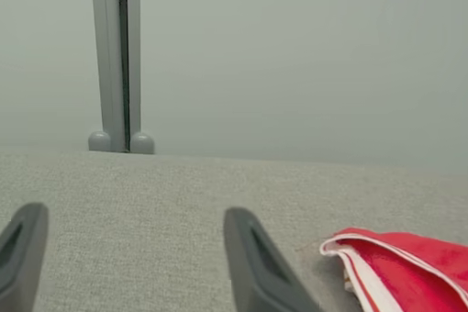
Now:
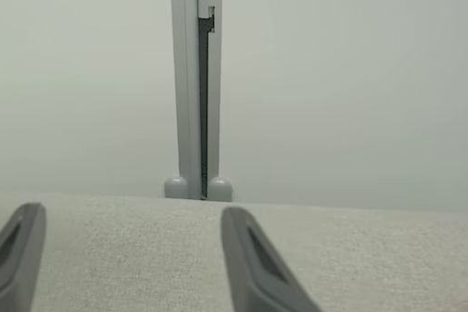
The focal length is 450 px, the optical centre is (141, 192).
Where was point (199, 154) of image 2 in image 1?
[122, 110]
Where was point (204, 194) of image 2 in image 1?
[127, 147]
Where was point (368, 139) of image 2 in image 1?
[279, 97]
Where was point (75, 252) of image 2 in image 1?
out of view
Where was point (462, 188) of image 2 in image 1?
[362, 144]
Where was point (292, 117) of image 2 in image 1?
[209, 74]
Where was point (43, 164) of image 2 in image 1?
out of view
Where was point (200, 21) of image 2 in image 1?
out of view
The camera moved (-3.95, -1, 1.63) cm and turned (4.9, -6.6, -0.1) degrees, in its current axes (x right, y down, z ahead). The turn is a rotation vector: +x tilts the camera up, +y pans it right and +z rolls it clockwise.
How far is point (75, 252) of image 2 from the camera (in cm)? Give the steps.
Same point in image 1: out of view, so can't triangulate
Estimated depth ~ 36.5 cm
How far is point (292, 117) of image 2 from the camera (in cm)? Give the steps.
Same point in image 1: (209, 74)
Lens distortion: small
Corrected for the turn = (209, 74) rotated by (-4.9, 6.6, 0.1) degrees = (262, 112)
Shift in x = 262 - 292 = -30 px
Pixels from centre = 262 - 141 = 121 px
Depth = (focal length * move right - pixels from centre * move ahead) / shift = (450 * (-3.95) - 121 * 1.63) / (-30) = (-1777.5 - 197.23) / (-30) = -1974.73 / (-30) = 65.8 cm
